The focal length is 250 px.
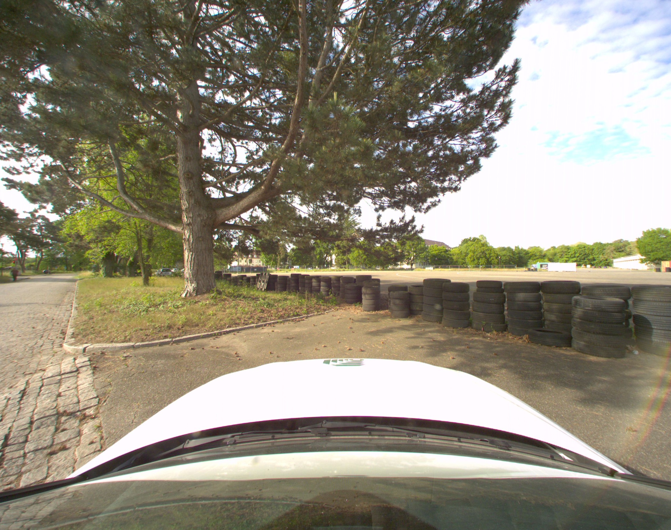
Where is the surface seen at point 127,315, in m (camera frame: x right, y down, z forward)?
(-5.56, 1.35, 6.57)

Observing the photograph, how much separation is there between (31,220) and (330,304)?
118333 mm

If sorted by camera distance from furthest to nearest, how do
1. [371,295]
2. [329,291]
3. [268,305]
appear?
[329,291] → [371,295] → [268,305]

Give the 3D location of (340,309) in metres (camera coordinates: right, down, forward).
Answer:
(0.01, 1.62, 8.91)

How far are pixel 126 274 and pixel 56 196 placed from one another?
83.1 ft

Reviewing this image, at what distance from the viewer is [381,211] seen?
13.0 m

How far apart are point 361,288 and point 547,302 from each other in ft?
20.8

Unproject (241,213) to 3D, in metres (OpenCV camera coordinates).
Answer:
(-3.56, -1.78, 9.09)

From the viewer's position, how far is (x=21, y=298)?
14033 millimetres

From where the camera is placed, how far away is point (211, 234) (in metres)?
9.24

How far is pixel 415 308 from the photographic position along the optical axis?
7.64 meters

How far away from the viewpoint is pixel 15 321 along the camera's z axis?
7.71 metres

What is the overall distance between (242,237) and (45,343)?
10.5m

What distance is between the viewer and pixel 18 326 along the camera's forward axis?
696 cm

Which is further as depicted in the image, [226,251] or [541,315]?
[226,251]

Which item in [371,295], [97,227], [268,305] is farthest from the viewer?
[97,227]

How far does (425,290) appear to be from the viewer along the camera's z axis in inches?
278

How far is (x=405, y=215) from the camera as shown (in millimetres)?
11123

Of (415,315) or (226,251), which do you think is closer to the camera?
(415,315)

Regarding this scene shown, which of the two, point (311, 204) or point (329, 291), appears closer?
point (311, 204)

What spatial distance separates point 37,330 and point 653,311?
43.6 feet

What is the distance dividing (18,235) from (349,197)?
98294mm

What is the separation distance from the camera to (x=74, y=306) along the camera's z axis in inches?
403
